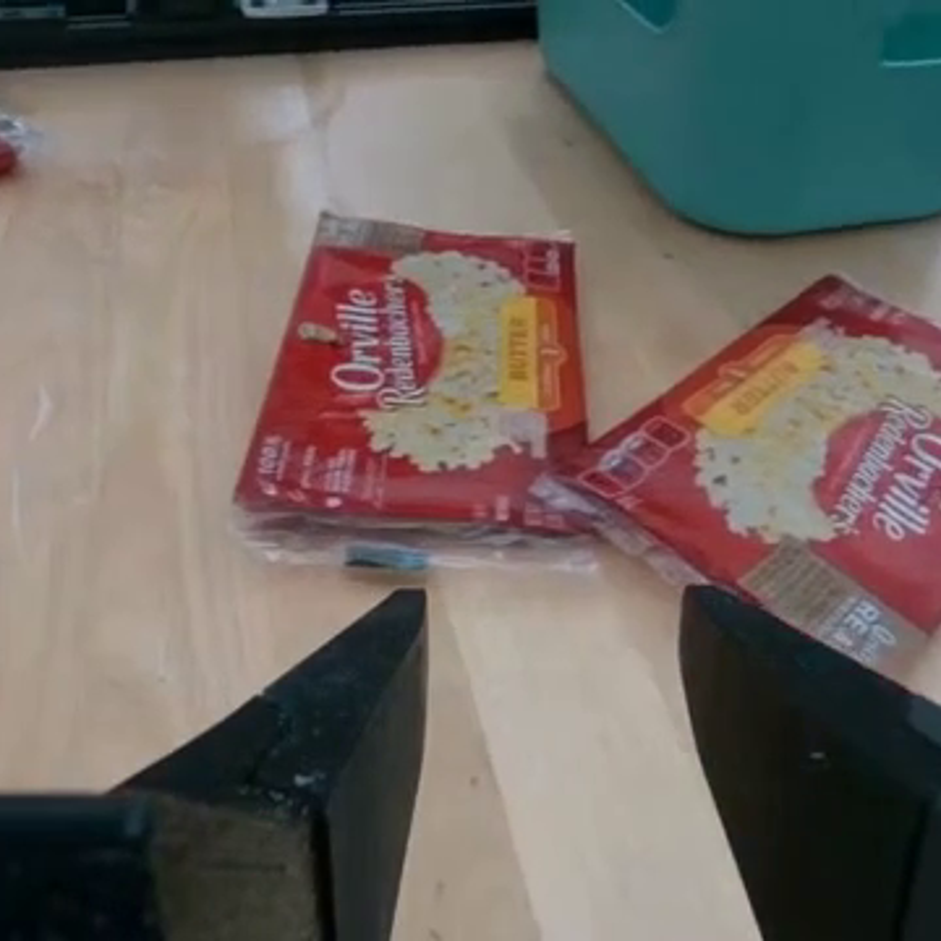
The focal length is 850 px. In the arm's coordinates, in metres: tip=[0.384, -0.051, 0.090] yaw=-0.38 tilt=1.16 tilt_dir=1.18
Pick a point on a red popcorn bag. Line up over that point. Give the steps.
Red popcorn bag: pixel (822, 482)
Spot straight below the gripper: (512, 900)
Error right in the picture ~ 0.095 m
Error up in the picture ~ 0.115 m
Picture right, in the arm's axes = (cos(yaw), sin(yaw)) = (cos(-0.38), sin(-0.38)) = (0.929, -0.371)
Picture up, in the arm's axes = (-sin(yaw), cos(yaw)) = (0.371, 0.929)
Move = error right * picture right + error up * picture up = 0.095 * (0.929, -0.371) + 0.115 * (0.371, 0.929) = (0.131, 0.072) m
Goal = tip + move = (0.384, -0.051) + (0.131, 0.072) = (0.515, 0.021) m
Distance to move = sqrt(0.131**2 + 0.072**2) = 0.149 m
Already lined up (within 0.02 m)? 0.149 >= 0.02, so no
